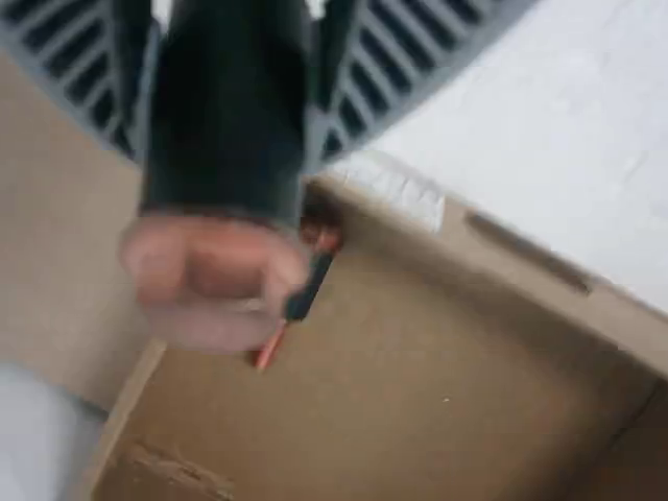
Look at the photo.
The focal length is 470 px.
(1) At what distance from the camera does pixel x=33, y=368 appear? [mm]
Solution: 312 mm
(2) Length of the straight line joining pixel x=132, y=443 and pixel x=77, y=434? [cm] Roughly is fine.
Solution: 3 cm
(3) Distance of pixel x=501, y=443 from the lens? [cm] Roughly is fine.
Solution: 28 cm
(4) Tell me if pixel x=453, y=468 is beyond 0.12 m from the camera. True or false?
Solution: true
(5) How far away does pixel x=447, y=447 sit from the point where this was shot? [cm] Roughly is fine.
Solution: 28 cm
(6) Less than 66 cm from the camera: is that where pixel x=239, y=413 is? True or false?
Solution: true
